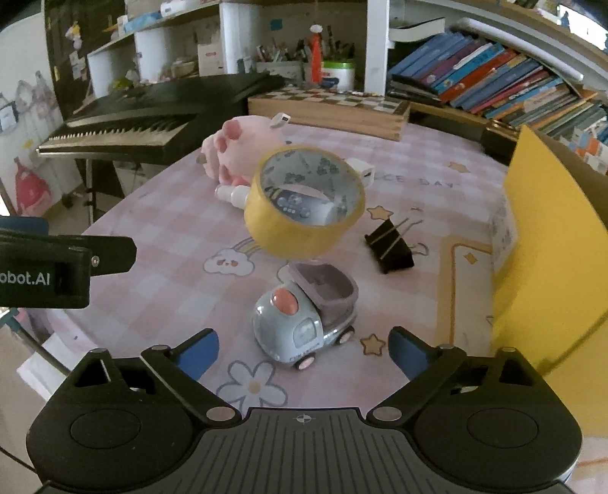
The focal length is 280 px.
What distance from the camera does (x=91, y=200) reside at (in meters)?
0.953

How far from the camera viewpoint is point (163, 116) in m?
0.521

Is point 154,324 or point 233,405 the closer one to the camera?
point 233,405

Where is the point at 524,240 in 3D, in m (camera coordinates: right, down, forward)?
(0.153, -0.015, 0.155)

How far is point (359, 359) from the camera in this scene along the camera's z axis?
0.162 m

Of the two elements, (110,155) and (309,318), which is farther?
(110,155)

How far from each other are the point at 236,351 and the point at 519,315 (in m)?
0.176

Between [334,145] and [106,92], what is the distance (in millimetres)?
1231

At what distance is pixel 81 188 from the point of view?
5.839 feet

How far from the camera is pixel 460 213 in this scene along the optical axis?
274mm

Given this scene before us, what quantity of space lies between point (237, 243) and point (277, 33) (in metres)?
0.856

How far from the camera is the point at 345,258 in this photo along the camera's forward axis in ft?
0.732

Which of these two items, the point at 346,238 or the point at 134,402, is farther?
the point at 346,238

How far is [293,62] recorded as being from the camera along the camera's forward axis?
64.3 centimetres

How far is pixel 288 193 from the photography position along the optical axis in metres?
0.229

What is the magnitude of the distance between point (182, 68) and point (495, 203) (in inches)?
38.61

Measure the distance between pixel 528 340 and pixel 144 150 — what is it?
573 millimetres

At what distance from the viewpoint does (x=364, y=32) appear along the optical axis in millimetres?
596

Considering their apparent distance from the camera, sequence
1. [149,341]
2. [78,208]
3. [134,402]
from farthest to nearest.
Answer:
[78,208] > [149,341] > [134,402]

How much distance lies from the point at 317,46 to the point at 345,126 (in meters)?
0.249

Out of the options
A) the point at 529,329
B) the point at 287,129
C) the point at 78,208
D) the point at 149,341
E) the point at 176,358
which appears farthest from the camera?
the point at 78,208

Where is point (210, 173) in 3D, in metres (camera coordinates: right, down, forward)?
(-0.108, -0.101, 0.299)

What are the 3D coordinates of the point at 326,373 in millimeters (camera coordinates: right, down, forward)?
(12, 64, 156)
